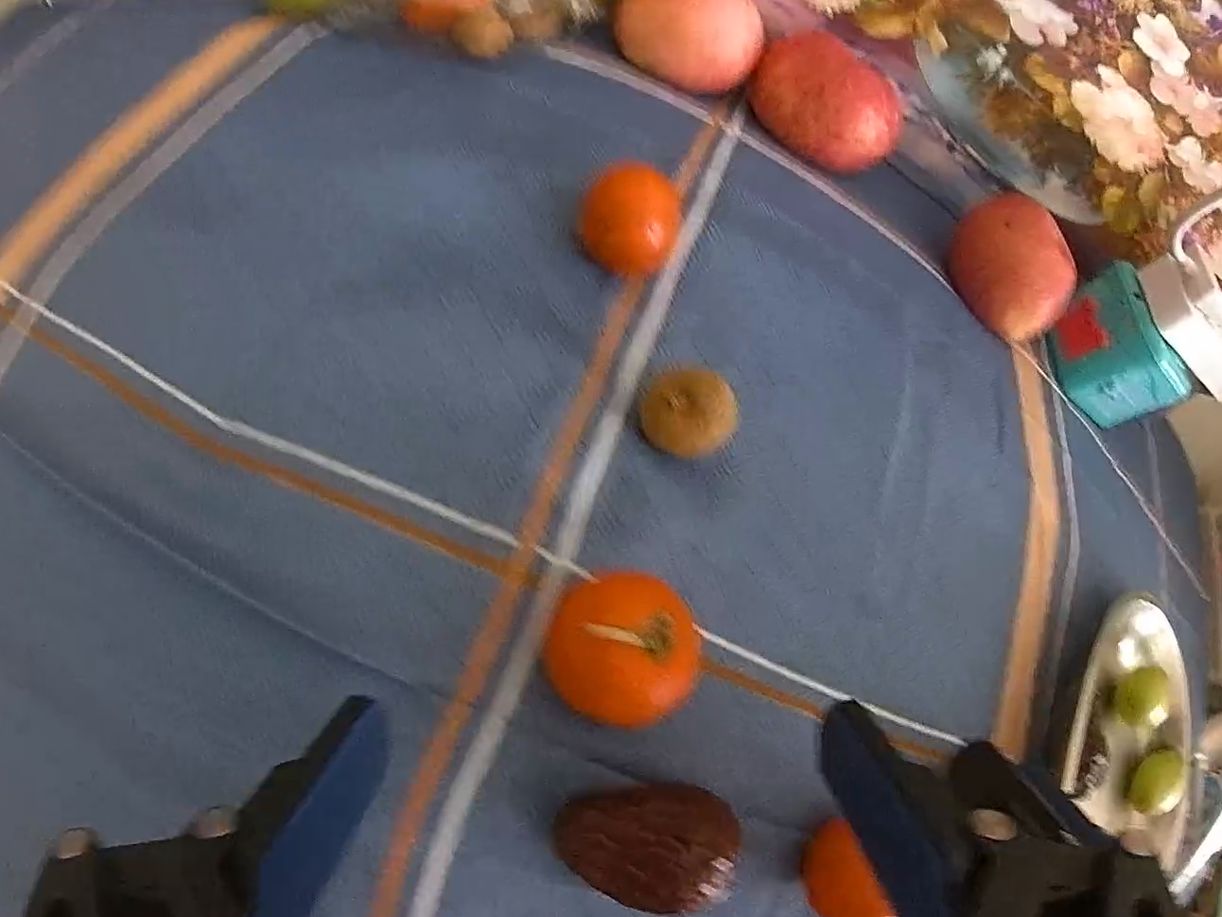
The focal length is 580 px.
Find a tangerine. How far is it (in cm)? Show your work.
Position in the image: (624, 642)
Endpoints: (542, 649), (698, 649)
Size in the image = 698 − 542 = 156 px
Real size ≈ 3.5 cm
Depth = focal length × real size ÷ size in the image = 580 × 3.5 ÷ 156 = 13.0 cm
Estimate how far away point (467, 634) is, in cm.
13.8
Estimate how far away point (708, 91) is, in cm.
21.6
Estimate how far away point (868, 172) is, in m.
0.251
